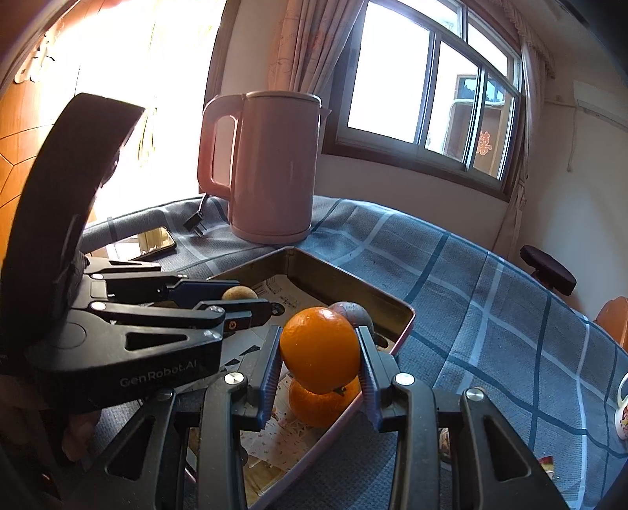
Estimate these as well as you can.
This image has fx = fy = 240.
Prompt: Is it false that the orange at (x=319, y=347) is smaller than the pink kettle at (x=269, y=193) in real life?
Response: no

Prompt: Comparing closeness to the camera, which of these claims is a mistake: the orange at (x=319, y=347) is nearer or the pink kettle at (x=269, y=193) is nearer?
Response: the pink kettle is nearer

